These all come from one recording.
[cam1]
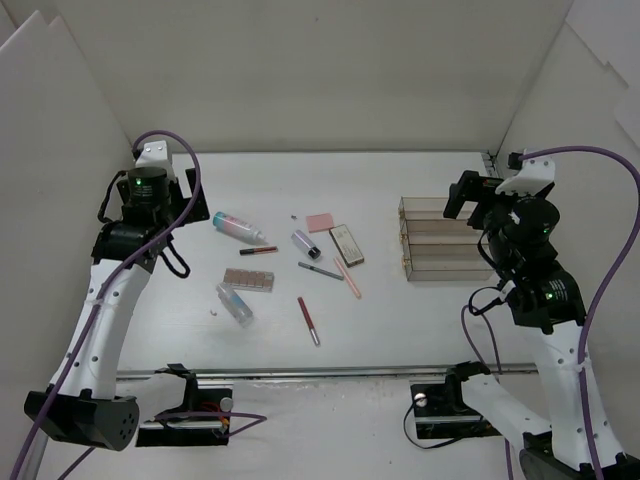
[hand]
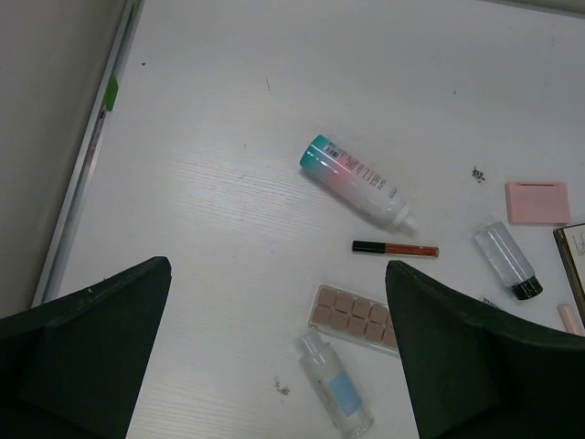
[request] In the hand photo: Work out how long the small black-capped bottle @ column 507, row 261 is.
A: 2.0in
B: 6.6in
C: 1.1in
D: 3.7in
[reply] D
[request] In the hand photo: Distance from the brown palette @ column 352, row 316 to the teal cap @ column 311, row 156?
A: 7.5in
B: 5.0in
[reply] A
